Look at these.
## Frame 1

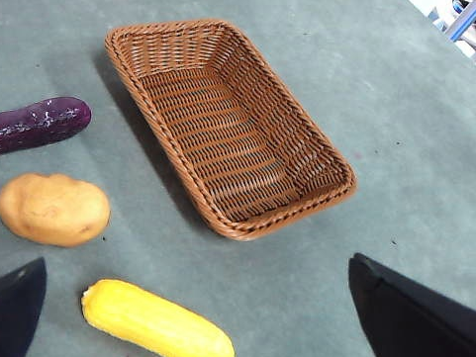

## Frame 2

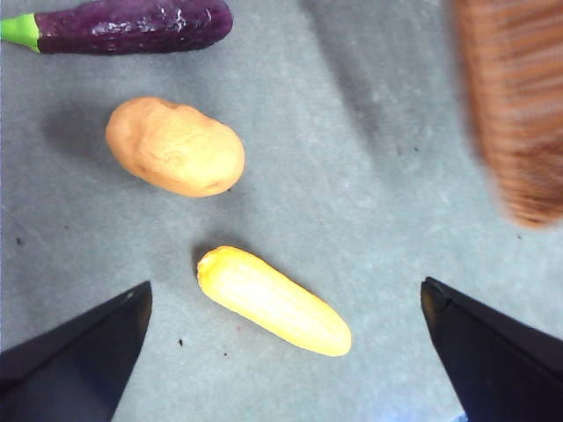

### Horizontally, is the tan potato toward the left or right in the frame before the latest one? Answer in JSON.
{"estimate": "left"}

